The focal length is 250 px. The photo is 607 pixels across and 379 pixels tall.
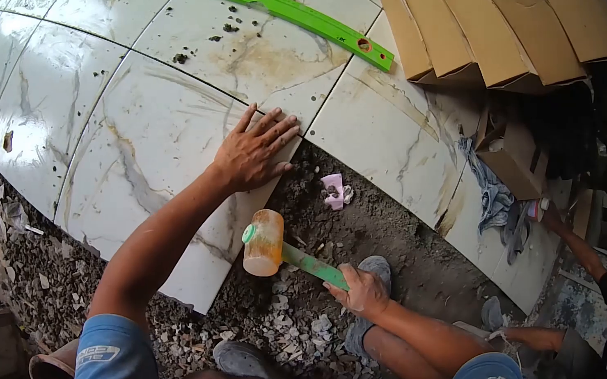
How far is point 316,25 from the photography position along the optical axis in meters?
0.431

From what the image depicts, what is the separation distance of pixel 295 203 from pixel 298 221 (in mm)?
42

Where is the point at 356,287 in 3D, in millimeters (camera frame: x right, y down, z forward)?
(92, 165, 401)

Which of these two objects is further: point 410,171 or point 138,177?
point 410,171

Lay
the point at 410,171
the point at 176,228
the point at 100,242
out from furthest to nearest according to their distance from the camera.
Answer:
1. the point at 410,171
2. the point at 100,242
3. the point at 176,228

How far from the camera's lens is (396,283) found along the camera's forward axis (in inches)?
23.65

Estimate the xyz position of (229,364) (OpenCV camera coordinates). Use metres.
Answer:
(-0.166, 0.399, 0.458)

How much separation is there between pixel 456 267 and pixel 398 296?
8.77 inches

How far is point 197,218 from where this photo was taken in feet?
1.094

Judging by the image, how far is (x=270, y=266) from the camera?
1.060ft

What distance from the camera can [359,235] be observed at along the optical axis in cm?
55.4

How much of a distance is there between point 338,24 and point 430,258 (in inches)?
24.55

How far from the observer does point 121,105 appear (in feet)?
1.195

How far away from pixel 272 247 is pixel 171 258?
0.145m

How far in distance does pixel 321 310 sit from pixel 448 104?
2.002ft

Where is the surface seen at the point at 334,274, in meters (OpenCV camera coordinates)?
(0.053, 0.143, 0.406)

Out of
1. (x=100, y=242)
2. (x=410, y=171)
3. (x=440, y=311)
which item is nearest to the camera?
(x=100, y=242)

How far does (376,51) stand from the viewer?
1.530 feet

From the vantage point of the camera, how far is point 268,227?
13.81 inches

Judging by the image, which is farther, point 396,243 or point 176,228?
point 396,243

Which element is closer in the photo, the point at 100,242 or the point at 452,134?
the point at 100,242

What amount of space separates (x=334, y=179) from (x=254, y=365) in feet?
1.509

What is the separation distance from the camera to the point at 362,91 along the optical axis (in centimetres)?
48.1
